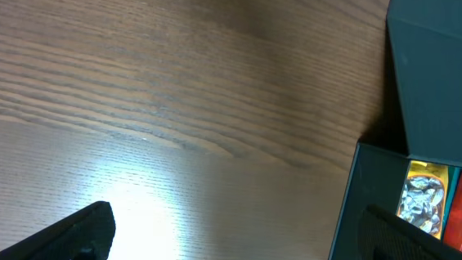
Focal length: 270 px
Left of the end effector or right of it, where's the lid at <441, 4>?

Right, judging by the image.

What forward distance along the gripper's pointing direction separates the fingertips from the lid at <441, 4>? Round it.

I'd say 31 centimetres.

